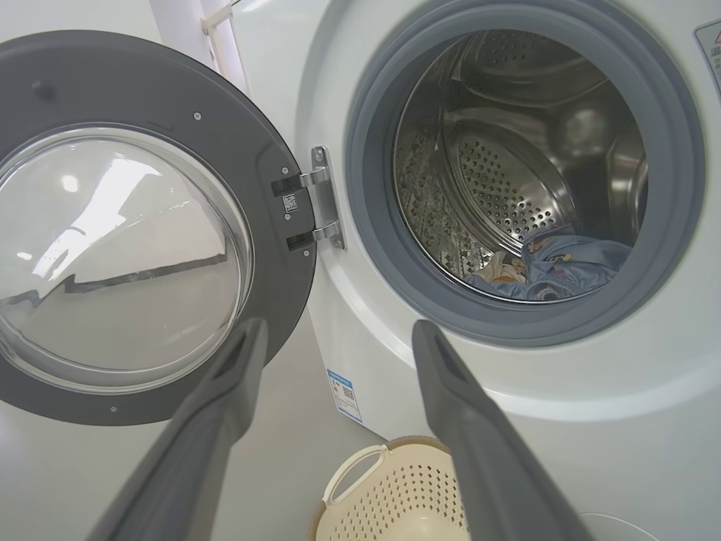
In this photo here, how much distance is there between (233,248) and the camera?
41.5cm

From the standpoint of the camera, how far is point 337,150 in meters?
0.44

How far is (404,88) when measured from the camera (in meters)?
0.39

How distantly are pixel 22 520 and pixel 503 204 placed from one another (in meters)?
1.06

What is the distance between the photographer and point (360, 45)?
354 millimetres

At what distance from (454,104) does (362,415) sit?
1.818ft

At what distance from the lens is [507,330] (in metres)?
0.40

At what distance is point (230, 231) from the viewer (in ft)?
1.32

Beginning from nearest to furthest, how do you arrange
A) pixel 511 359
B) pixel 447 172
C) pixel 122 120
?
1. pixel 122 120
2. pixel 511 359
3. pixel 447 172

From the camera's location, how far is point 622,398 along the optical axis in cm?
34.2

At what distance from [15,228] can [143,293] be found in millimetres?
130

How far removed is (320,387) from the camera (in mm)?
806

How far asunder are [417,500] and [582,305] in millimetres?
351

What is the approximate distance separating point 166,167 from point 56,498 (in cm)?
72.9

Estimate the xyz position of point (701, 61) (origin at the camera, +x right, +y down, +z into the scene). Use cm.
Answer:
(20.1, -12.3, 22.0)

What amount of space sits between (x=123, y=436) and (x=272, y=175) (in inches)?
28.26

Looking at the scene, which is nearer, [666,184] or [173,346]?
[666,184]

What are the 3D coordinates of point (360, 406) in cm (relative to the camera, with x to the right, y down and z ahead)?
(-0.2, 23.6, 63.8)

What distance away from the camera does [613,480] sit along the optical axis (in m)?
0.37

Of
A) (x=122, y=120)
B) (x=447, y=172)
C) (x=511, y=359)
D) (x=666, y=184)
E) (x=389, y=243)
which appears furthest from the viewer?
(x=447, y=172)

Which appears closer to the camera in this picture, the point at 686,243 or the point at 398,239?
the point at 686,243

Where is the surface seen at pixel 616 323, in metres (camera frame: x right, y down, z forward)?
(0.216, 0.045, 0.326)

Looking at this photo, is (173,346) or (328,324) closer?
(173,346)
